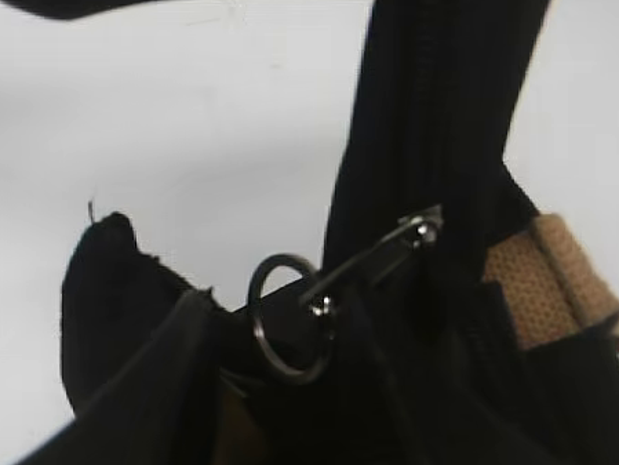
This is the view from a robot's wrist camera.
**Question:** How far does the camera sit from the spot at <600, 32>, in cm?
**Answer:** around 42 cm

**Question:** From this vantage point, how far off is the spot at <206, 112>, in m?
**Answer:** around 0.37 m

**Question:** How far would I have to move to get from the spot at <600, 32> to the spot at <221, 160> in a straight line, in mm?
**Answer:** around 251 mm

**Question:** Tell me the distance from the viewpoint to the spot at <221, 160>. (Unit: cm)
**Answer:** around 36 cm

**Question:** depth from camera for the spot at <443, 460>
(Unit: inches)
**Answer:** around 3 in

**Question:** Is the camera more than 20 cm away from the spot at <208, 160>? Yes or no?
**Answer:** yes

